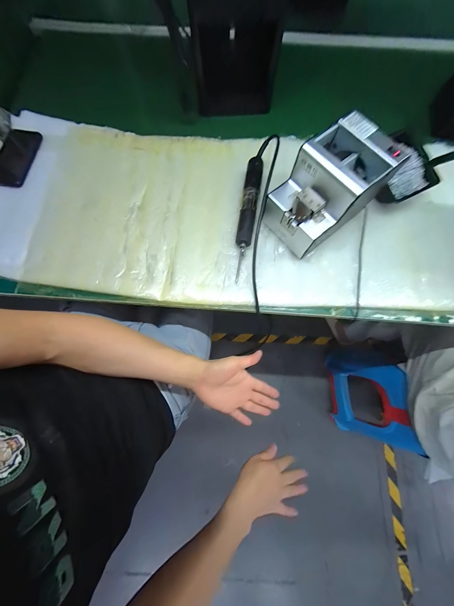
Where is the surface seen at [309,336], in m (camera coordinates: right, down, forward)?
(0.468, 0.191, 1.171)

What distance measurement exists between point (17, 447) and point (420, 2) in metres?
1.685

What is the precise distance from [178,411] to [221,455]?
38.23 inches

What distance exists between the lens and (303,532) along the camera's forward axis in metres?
1.186

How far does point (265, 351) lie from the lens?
46.15 inches

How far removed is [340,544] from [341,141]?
172.3 centimetres

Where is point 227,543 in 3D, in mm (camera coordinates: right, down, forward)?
(1, 366, 313)

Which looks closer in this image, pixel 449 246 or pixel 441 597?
pixel 449 246

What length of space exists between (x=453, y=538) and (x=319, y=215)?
1.808 meters

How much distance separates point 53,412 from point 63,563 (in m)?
0.136

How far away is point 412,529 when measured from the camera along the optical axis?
96.5 cm

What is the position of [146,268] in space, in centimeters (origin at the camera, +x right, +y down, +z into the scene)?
(-16.7, -7.0, 42.6)

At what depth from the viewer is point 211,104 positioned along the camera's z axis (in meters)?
0.566

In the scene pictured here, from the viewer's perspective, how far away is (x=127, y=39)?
2.242 feet

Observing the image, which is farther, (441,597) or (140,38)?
(441,597)

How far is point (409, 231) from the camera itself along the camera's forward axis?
45.7cm

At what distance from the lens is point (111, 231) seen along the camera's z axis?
458 mm

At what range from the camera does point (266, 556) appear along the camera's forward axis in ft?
4.034

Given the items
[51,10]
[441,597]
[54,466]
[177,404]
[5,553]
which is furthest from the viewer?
[441,597]

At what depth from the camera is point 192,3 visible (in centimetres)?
37.0

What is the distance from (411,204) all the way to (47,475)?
2.454 feet

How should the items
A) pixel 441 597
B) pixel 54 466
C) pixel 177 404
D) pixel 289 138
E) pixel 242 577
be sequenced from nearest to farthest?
1. pixel 54 466
2. pixel 177 404
3. pixel 289 138
4. pixel 441 597
5. pixel 242 577

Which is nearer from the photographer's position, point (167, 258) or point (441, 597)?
point (167, 258)
